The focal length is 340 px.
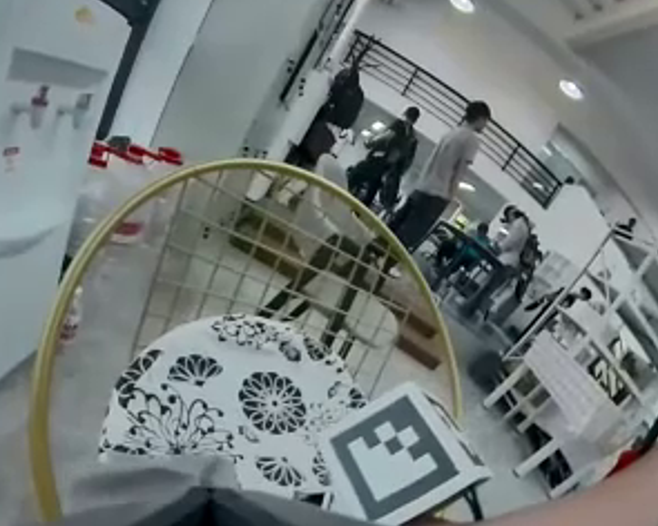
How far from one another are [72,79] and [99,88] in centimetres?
8.3

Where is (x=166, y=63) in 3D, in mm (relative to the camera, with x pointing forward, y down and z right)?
(1387, -974, -682)

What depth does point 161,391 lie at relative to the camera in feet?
0.950

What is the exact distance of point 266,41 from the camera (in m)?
1.400

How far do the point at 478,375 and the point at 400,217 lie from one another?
169.9 centimetres

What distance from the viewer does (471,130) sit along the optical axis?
9.076 feet

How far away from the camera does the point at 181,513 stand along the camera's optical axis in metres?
0.070

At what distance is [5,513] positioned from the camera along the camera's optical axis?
330 mm

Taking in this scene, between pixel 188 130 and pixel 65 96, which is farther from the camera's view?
pixel 188 130

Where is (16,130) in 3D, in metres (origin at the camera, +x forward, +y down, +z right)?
(0.372, -0.237, -0.454)

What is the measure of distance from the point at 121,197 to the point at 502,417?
3.302 m

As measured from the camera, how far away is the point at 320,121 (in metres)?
3.208

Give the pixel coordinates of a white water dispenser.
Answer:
(1, 157)

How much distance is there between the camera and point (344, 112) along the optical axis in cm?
325.6

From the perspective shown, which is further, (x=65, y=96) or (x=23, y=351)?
(x=23, y=351)

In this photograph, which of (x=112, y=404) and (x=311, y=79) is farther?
(x=311, y=79)

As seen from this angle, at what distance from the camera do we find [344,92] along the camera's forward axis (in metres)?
3.132

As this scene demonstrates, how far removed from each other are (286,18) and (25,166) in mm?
1349
